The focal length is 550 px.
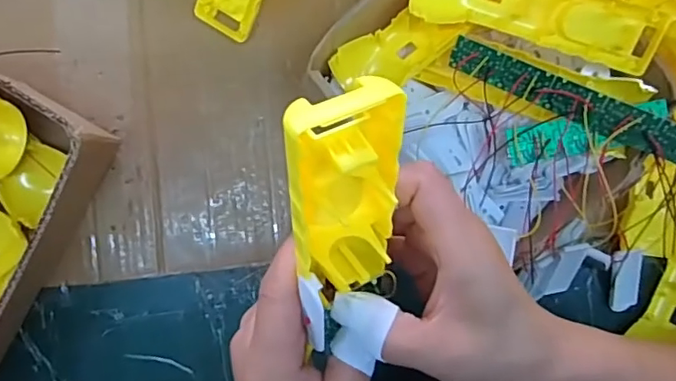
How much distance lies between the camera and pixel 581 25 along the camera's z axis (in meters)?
0.362

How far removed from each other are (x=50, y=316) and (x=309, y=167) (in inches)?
12.32

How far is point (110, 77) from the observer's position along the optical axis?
0.408 m

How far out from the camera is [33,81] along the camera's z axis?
0.398 meters

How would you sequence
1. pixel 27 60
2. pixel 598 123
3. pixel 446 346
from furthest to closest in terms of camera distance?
pixel 27 60
pixel 598 123
pixel 446 346

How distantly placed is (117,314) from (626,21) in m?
0.410

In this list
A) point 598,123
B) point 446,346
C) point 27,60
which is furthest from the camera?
point 27,60

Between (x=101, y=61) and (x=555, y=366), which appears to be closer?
(x=555, y=366)

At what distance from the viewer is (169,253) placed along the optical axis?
16.15 inches

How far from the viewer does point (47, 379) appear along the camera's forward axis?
40.5 cm

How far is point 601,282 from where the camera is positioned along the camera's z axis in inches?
17.21

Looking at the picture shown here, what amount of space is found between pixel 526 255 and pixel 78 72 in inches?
13.62

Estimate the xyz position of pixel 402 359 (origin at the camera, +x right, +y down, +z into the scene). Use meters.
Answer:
(0.027, 0.071, 0.228)

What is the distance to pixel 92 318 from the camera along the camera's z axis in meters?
0.409

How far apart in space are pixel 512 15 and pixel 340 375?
25.9 cm

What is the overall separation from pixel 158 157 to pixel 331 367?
0.230 meters

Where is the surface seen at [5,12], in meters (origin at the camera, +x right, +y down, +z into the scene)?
(-0.244, -0.130, 0.404)

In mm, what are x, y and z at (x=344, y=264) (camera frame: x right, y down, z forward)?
(3, 33, 240)

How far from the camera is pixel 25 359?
1.319 ft

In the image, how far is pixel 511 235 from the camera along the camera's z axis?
14.33 inches

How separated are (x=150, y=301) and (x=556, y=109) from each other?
323mm

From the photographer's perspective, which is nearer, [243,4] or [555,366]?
[555,366]

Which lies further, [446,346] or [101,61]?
[101,61]
